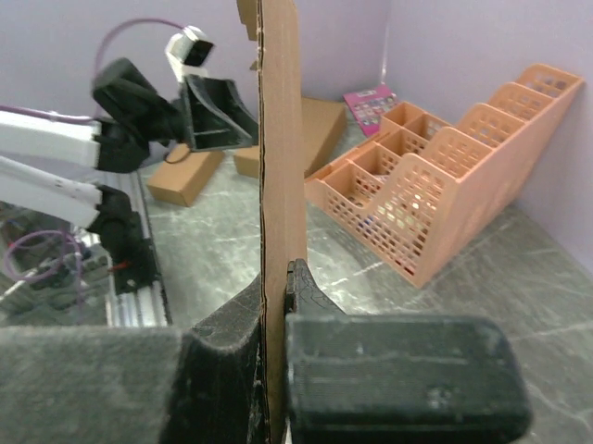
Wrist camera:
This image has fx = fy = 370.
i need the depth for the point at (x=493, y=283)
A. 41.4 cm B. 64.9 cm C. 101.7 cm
B
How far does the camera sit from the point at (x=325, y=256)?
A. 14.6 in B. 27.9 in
B
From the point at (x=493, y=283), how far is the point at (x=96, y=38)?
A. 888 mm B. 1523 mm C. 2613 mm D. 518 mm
A
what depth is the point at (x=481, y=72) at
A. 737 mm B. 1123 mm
A
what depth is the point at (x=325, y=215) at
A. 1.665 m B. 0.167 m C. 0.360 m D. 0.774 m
D
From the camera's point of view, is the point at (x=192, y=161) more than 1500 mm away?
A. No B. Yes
A
